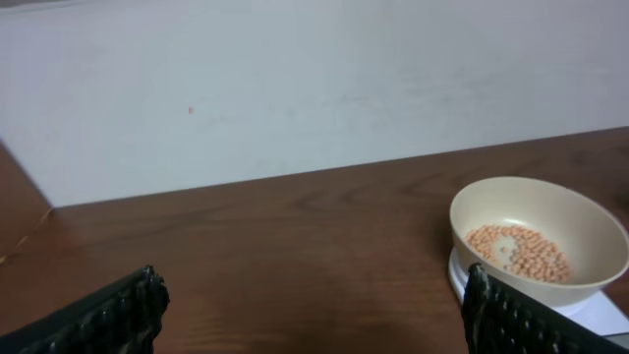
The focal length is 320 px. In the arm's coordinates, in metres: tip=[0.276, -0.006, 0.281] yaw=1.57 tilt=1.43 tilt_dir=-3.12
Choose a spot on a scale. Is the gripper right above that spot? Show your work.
Scale: at (595, 313)
Spot straight below the gripper: below the image
Error right in the image ≈ 0.270 m
Error up in the image ≈ 0.141 m
Image right, in the arm's axes = (cos(yaw), sin(yaw)) = (cos(1.57), sin(1.57)) = (0.001, 1.000)
Image up, in the arm's axes = (-sin(yaw), cos(yaw)) = (-1.000, 0.001)
Move = error right × image right + error up × image up = 0.270 × (0.001, 1.000) + 0.141 × (-1.000, 0.001) = (-0.141, 0.270) m
New position = tip + move = (0.276, -0.006) + (-0.141, 0.270) = (0.135, 0.264) m
Length of the move = √((-0.141)² + 0.270²) = 0.305 m
Lined up (within 0.02 m)? 0.305 ≥ 0.02, so no
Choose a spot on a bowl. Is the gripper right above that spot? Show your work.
Bowl: at (529, 203)
Spot straight below the gripper: below the image
Error right in the image ≈ 0.251 m
Error up in the image ≈ 0.260 m
Image right, in the arm's axes = (cos(yaw), sin(yaw)) = (cos(1.57), sin(1.57)) = (0.001, 1.000)
Image up, in the arm's axes = (-sin(yaw), cos(yaw)) = (-1.000, 0.001)
Move = error right × image right + error up × image up = 0.251 × (0.001, 1.000) + 0.260 × (-1.000, 0.001) = (-0.260, 0.251) m
New position = tip + move = (0.276, -0.006) + (-0.260, 0.251) = (0.016, 0.245) m
Length of the move = √((-0.260)² + 0.251²) = 0.361 m
Lined up (within 0.02 m)? 0.361 ≥ 0.02, so no
